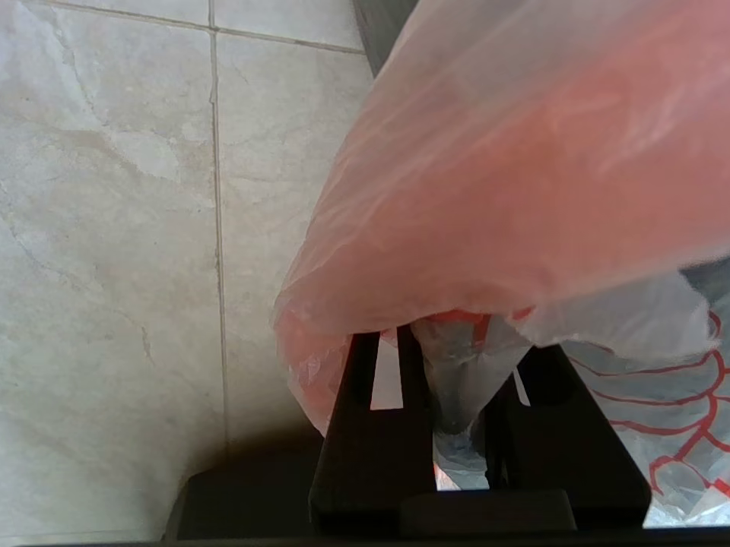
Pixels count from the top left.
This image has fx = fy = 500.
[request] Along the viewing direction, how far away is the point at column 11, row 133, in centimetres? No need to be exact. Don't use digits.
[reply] thirty-four centimetres
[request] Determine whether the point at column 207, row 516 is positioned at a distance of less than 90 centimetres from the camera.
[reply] yes
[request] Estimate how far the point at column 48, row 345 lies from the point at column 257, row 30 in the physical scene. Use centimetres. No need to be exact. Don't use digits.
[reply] thirty-three centimetres
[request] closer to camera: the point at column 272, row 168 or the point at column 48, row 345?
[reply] the point at column 272, row 168
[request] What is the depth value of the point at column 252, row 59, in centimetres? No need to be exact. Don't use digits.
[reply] thirty-two centimetres
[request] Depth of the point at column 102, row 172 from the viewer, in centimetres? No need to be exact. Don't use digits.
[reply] thirty-six centimetres
